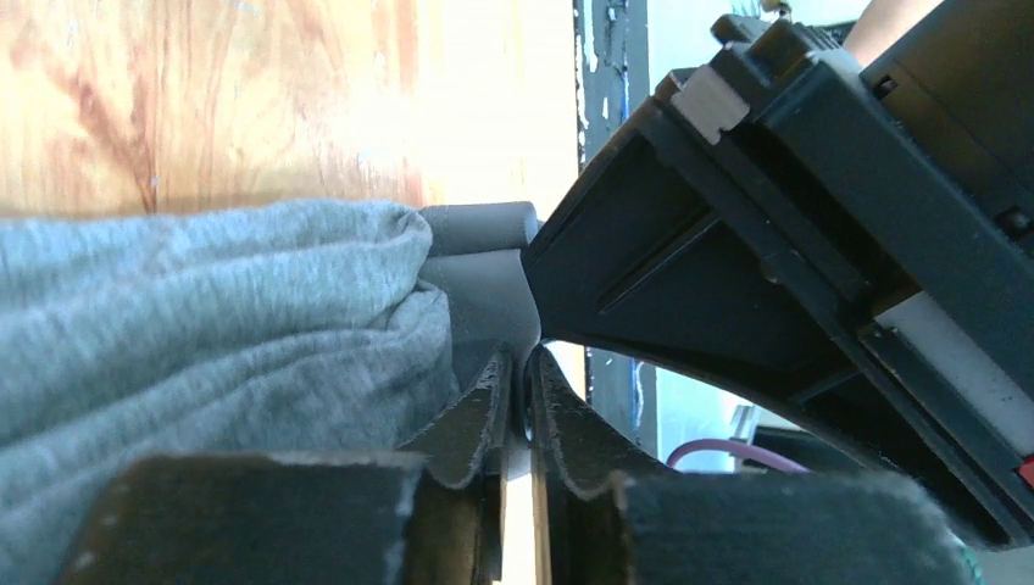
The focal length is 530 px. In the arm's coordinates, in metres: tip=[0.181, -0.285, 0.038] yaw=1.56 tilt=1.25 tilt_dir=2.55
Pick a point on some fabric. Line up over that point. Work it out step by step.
Fabric: at (231, 329)
Spot straight below the gripper: (521, 359)
Gap right in the picture ≈ -0.072 m
Gap up in the picture ≈ 0.009 m
Picture right, in the arm's axes = (cos(yaw), sin(yaw)) = (cos(1.56), sin(1.56)) = (0.011, 1.000)
Picture up, in the arm's axes = (-sin(yaw), cos(yaw)) = (-1.000, 0.011)
Move = gap right * picture right + gap up * picture up = -0.072 * (0.011, 1.000) + 0.009 * (-1.000, 0.011) = (-0.010, -0.072) m
Goal = tip + move = (0.181, -0.285) + (-0.010, -0.072) = (0.171, -0.357) m
Length of the move = sqrt((-0.010)^2 + (-0.072)^2) = 0.073 m
Lined up before moving (within 0.02 m)? 0.073 >= 0.02, so no
